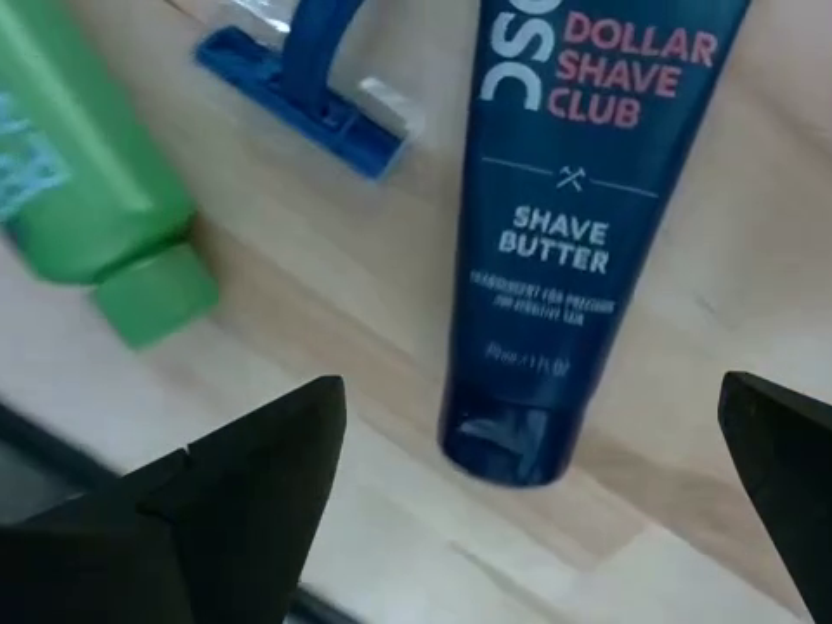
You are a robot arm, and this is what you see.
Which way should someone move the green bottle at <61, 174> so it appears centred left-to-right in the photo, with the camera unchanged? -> Right.
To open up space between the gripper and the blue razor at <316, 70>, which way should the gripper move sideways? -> Right.
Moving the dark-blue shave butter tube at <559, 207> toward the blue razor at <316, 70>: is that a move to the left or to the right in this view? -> Left.
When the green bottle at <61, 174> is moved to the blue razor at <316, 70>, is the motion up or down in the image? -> Up.
